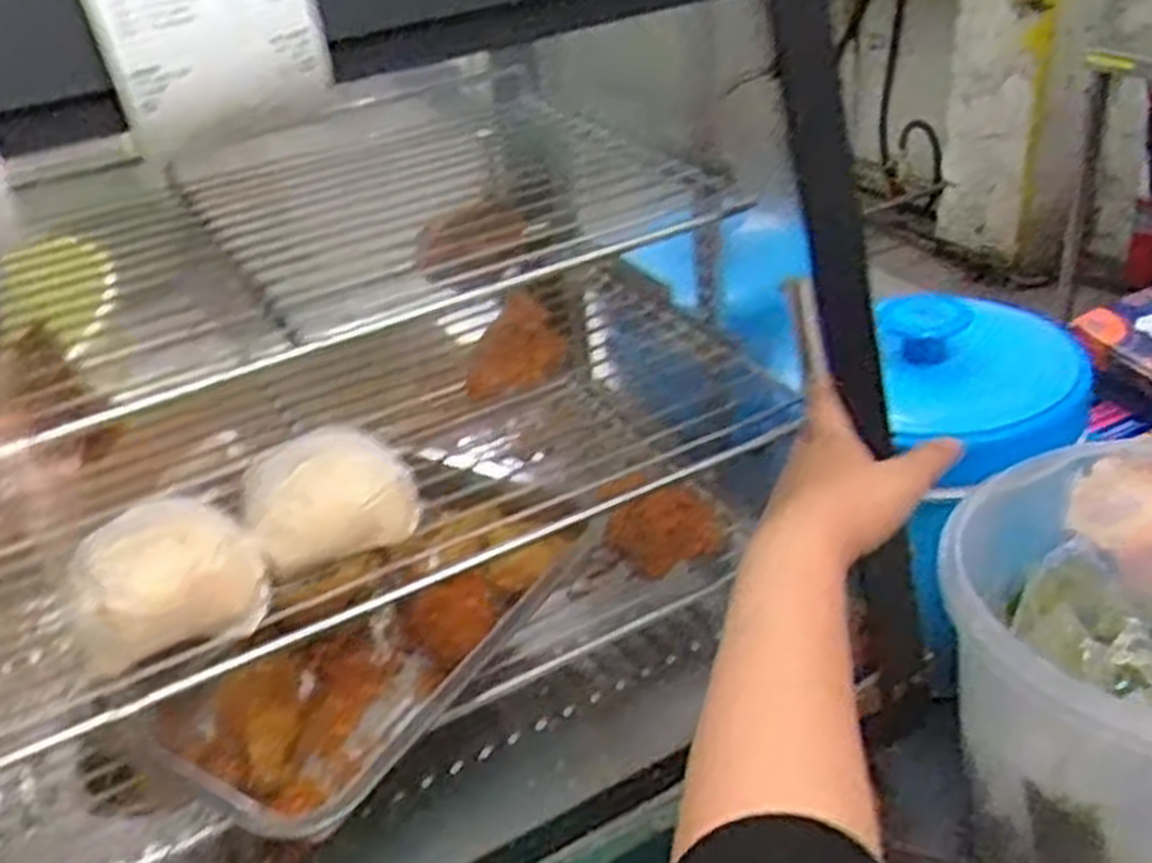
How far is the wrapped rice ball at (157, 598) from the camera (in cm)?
51.6
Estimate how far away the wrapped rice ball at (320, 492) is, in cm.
55.5
